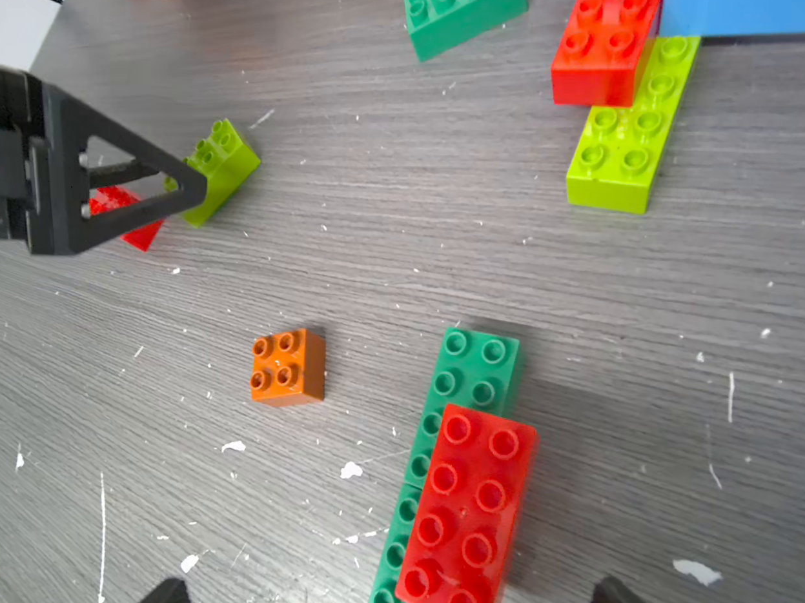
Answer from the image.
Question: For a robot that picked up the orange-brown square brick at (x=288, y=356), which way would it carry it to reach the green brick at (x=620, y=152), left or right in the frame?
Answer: right

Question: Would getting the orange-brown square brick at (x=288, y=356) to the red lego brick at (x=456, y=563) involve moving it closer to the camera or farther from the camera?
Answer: closer

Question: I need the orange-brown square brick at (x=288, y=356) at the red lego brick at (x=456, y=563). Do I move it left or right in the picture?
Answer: right

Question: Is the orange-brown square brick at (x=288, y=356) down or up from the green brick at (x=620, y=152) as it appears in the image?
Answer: down

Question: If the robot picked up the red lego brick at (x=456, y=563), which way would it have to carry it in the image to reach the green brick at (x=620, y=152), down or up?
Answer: up

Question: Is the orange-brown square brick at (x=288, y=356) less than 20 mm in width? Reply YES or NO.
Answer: NO

